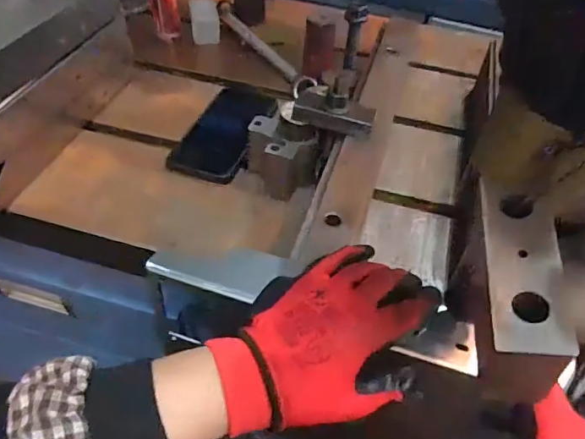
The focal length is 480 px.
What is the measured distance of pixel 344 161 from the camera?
17.85 inches

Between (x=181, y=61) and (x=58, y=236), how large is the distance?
36.1 cm

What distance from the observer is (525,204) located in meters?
0.17

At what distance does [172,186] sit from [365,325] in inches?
12.56

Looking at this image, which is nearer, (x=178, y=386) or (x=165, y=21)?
(x=178, y=386)

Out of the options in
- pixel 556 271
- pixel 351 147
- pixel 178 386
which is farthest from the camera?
pixel 351 147

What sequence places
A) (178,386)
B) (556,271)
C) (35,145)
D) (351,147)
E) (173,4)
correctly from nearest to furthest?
(556,271) < (178,386) < (351,147) < (35,145) < (173,4)

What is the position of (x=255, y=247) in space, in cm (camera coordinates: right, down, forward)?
(-3.7, 2.8, 48.5)

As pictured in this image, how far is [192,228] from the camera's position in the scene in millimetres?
493

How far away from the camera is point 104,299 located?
0.60 m

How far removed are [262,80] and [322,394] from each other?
558mm

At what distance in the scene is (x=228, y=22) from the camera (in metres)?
0.74

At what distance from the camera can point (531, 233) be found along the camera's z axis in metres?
0.17

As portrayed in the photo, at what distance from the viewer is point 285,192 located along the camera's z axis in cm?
51.6

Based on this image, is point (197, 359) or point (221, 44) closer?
point (197, 359)

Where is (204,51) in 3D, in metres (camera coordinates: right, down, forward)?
(-0.135, -0.258, 0.744)

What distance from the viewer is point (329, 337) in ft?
0.91

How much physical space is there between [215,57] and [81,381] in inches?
23.19

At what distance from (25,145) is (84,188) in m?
0.07

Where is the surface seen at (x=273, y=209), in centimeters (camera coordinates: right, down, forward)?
(-2.0, -1.1, 51.3)

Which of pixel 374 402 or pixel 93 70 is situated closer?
pixel 374 402

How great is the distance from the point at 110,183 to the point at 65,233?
76 millimetres

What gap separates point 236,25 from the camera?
736mm
